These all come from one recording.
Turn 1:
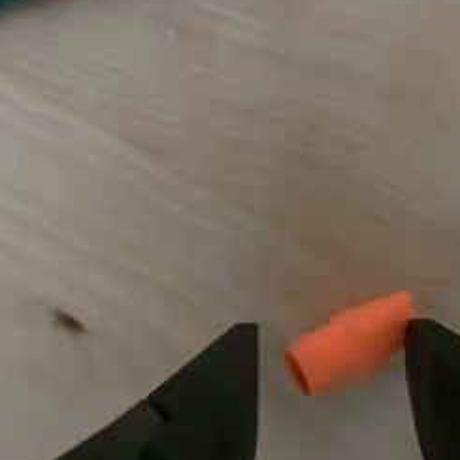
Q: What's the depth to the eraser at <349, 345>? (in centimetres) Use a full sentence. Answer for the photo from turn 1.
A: The eraser at <349, 345> is at a depth of 10.6 centimeters.
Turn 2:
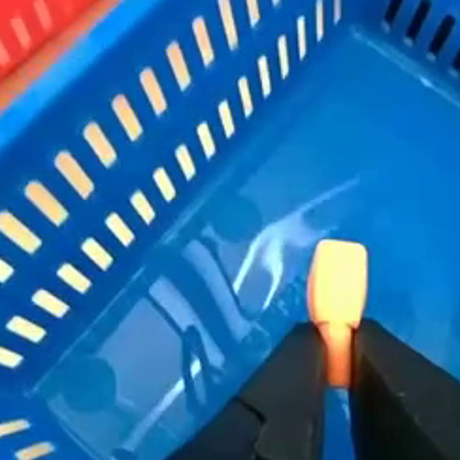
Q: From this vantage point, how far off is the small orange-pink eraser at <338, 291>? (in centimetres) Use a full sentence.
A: The small orange-pink eraser at <338, 291> is at a depth of 10.5 centimeters.
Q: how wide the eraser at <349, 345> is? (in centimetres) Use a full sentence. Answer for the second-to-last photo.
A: Side to side, the width of the eraser at <349, 345> is about 1.2 centimeters.
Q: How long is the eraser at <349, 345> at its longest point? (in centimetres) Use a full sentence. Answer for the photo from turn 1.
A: The estimated length of the eraser at <349, 345> is 2.2 centimeters.
